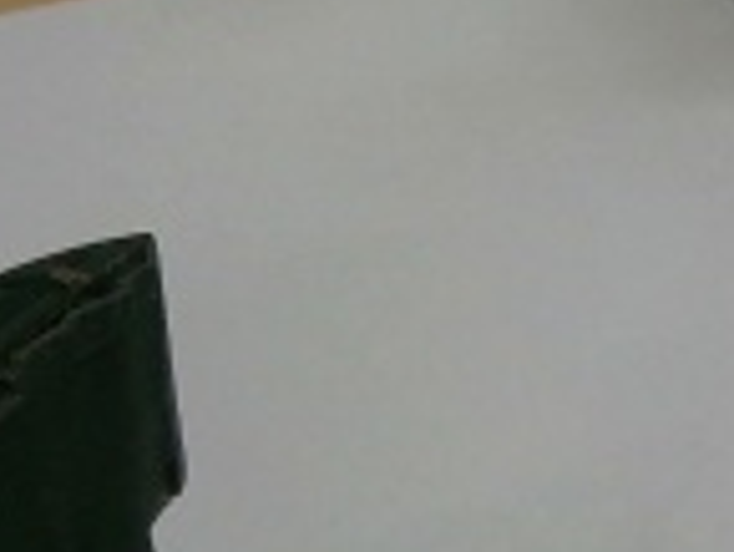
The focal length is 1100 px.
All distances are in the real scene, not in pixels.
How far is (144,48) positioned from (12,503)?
0.319 m

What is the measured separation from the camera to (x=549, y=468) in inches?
8.03

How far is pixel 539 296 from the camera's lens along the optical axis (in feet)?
0.793

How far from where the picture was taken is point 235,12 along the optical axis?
0.389m

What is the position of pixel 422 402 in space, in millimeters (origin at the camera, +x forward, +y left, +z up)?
(225, -12, -25)

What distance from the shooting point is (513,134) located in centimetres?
29.5

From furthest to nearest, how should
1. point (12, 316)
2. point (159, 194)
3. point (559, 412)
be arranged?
point (159, 194) > point (559, 412) > point (12, 316)

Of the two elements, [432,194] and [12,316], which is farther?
[432,194]

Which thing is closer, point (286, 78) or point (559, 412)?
point (559, 412)

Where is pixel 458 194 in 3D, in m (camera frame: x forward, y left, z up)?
(0.278, -0.023, 0.020)

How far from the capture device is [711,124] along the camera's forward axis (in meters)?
0.281

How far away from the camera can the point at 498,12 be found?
355 mm

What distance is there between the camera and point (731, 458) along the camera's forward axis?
0.195m

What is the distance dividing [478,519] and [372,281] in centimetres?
7.6

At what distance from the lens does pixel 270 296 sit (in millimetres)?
262

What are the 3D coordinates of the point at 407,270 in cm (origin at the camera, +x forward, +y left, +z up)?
(25.9, -1.0, 0.1)

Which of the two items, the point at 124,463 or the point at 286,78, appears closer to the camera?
the point at 124,463

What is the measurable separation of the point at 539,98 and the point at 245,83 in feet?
0.302

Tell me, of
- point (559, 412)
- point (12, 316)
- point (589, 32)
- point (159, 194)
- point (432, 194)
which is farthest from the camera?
point (589, 32)

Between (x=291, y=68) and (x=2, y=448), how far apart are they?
0.929 feet

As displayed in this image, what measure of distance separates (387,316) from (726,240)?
0.079 m

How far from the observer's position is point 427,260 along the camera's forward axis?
26.0cm
